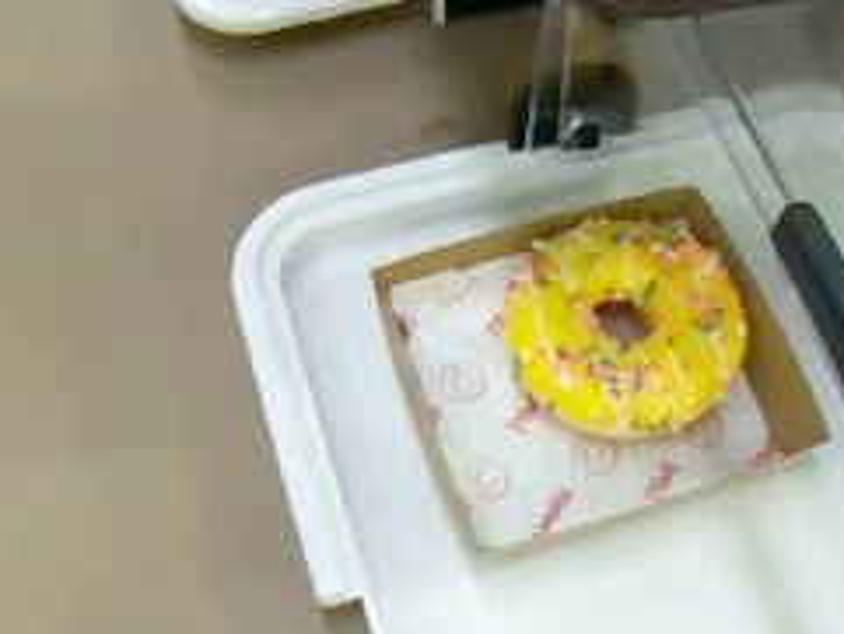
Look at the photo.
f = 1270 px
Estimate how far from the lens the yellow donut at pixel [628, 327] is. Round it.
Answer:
~0.49 metres
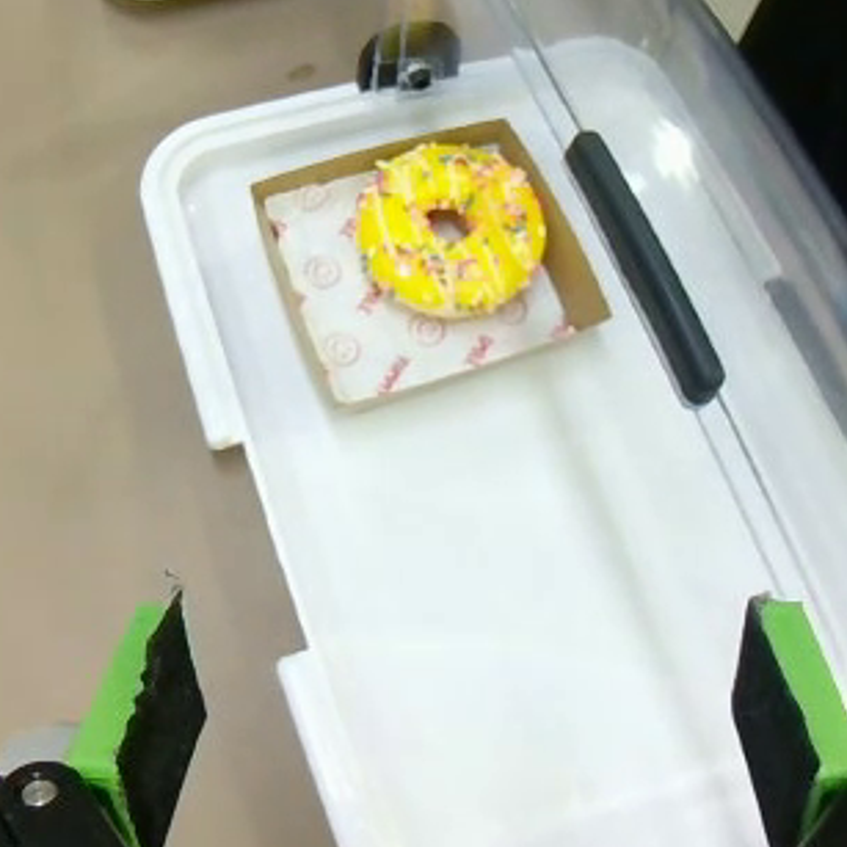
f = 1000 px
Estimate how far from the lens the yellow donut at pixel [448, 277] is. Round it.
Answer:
~0.48 metres
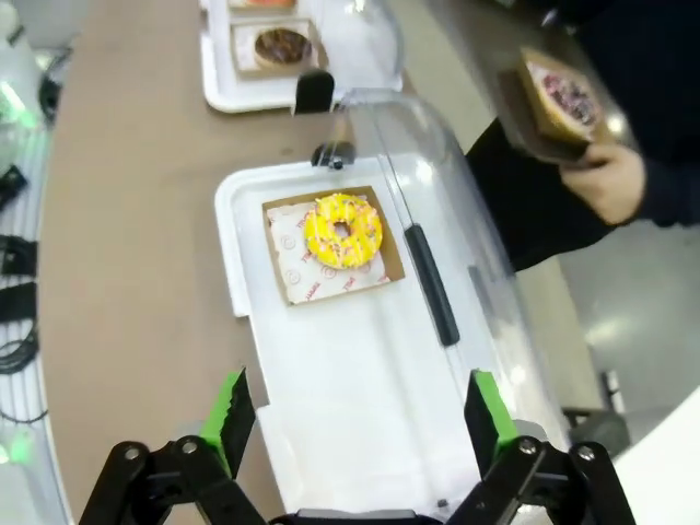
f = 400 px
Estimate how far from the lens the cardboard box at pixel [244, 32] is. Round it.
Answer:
~0.57 metres
